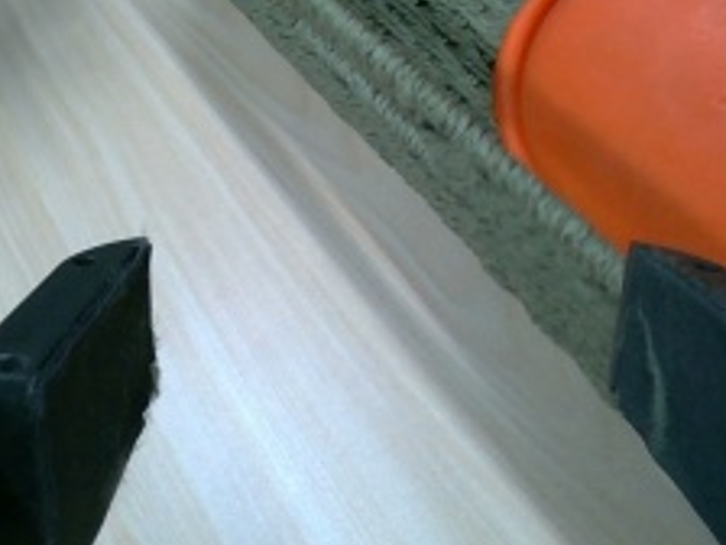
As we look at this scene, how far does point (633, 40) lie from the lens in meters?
0.248

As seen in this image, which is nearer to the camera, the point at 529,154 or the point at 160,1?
the point at 529,154

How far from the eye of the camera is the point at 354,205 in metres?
0.287

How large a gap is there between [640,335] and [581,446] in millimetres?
146

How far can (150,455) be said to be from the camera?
0.941 feet

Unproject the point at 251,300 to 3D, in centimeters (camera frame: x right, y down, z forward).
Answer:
(-4.7, 1.1, 29.1)

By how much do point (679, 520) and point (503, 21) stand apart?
19.0 cm

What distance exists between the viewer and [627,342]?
101 mm

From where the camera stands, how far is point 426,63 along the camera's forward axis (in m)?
0.291

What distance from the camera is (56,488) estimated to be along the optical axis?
0.223ft

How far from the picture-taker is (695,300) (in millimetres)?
86

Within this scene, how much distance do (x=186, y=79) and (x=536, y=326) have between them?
0.209 metres

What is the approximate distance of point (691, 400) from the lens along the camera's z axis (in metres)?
0.087

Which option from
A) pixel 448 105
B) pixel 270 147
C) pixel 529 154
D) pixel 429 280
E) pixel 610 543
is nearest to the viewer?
pixel 448 105

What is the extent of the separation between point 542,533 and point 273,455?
9.8 cm

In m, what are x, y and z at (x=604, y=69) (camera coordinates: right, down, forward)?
(0.084, -0.071, 0.248)

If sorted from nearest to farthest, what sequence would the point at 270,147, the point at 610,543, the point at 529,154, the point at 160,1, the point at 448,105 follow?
the point at 448,105, the point at 610,543, the point at 529,154, the point at 270,147, the point at 160,1

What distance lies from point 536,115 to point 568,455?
0.115m

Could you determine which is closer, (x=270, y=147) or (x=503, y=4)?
(x=503, y=4)

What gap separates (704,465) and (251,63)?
0.948ft

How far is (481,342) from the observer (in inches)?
9.96

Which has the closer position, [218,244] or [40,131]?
[218,244]

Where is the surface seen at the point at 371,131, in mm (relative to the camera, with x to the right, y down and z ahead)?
(3, -52, 259)
